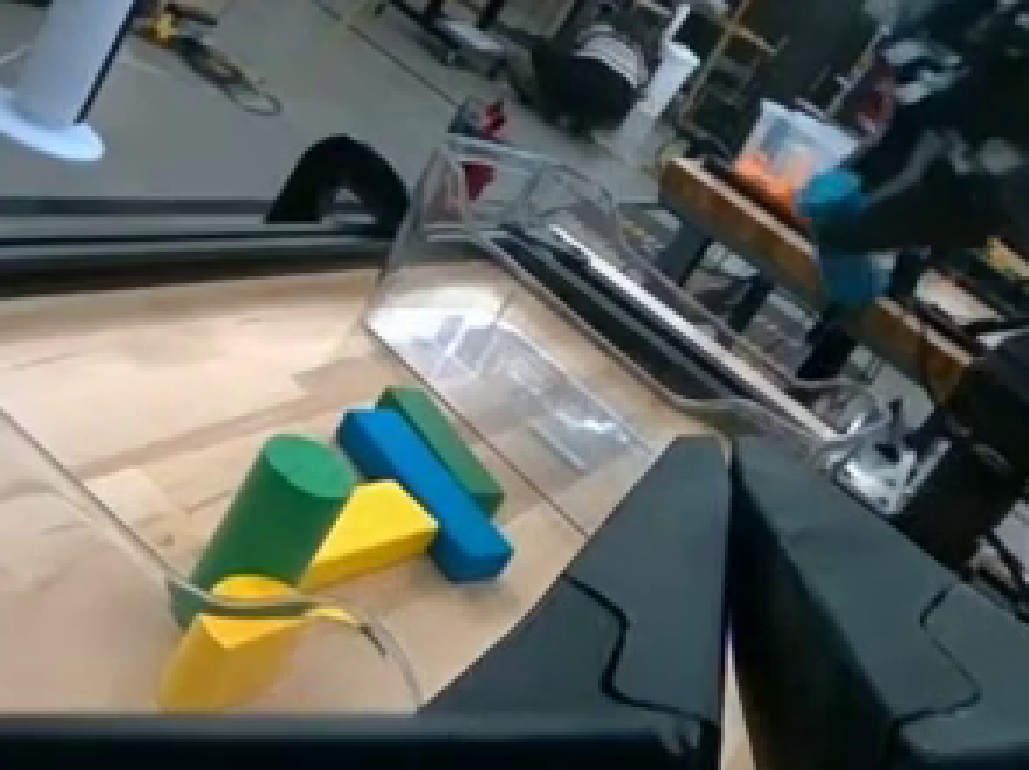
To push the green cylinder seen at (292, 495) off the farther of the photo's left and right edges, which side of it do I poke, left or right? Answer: Left
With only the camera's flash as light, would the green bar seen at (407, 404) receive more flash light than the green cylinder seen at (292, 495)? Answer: No
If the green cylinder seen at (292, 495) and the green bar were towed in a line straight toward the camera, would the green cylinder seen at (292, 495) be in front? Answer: Yes
